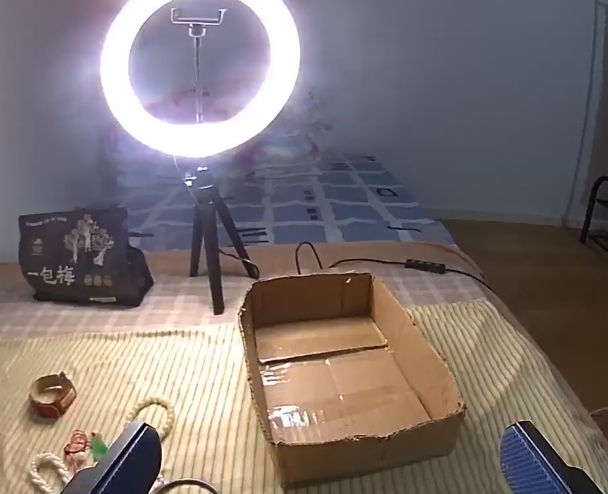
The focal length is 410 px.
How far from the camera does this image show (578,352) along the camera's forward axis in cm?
94.7

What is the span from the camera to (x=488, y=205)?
192.8 cm

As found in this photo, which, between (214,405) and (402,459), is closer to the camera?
(402,459)

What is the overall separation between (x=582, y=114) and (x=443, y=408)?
2092 millimetres

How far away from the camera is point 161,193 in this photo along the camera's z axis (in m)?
1.19

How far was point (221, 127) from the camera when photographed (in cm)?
52.4

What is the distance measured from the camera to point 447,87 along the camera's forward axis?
1682 millimetres

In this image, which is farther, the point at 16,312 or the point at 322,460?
the point at 16,312

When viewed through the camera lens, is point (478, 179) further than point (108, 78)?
Yes

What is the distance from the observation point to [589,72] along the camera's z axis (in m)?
1.60

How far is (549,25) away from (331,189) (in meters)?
1.49

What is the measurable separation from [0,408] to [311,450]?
385mm

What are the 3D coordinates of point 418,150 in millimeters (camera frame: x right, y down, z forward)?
(526, -464, 1811)

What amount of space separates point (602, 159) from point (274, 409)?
229.4cm

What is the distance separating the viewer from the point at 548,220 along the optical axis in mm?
1947

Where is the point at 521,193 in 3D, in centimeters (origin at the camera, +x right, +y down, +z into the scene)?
(112.2, -31.6, 189.4)

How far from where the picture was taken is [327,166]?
4.941ft
